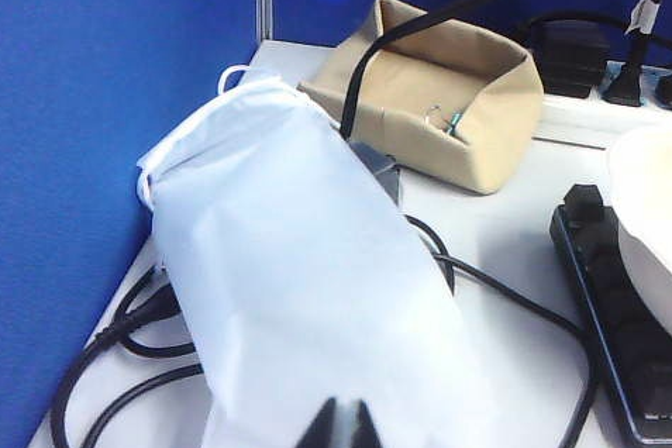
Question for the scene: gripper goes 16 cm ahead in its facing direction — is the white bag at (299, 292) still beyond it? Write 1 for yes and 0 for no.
0
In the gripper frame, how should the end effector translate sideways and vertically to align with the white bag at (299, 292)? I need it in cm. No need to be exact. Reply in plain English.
The alignment correction needed for the white bag at (299, 292) in the end effector's frame is 3 cm to the left and 8 cm down.
